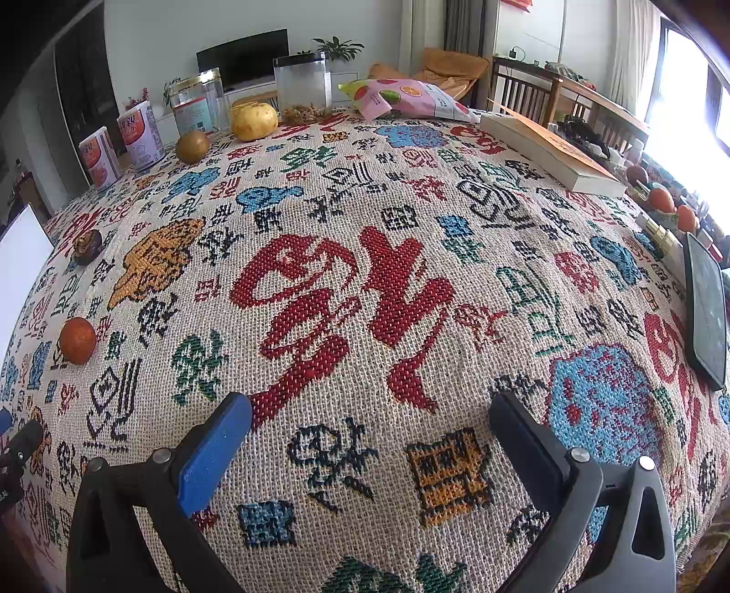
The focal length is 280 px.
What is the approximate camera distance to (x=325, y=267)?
157mm

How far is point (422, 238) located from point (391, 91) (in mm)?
299

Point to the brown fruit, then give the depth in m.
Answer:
(193, 146), 0.260 m

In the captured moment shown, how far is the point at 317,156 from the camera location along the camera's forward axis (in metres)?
0.254

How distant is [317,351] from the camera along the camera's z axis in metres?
0.126

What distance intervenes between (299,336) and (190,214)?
17.4cm

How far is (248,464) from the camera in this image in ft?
0.311

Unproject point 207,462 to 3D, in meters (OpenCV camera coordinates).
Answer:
(-0.050, 0.046, 0.068)

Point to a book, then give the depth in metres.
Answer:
[548,151], 0.242 metres

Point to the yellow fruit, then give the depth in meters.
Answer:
(253, 121), 0.281 meters

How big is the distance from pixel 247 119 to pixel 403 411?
38.0 cm

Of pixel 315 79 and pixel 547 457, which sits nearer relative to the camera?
pixel 547 457

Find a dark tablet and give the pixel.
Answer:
[707,315]

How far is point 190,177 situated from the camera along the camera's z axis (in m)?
0.255

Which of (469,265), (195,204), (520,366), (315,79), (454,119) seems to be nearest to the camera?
(520,366)

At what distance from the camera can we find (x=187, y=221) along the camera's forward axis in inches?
7.71

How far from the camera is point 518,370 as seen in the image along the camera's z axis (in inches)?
4.57

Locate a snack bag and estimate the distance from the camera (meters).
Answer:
[402,98], 0.309 meters

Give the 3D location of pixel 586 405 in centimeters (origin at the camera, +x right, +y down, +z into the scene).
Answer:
(10.7, 4.5, 10.3)

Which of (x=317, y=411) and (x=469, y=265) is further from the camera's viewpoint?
(x=469, y=265)

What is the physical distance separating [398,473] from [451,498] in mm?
23

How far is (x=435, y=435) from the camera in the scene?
103mm
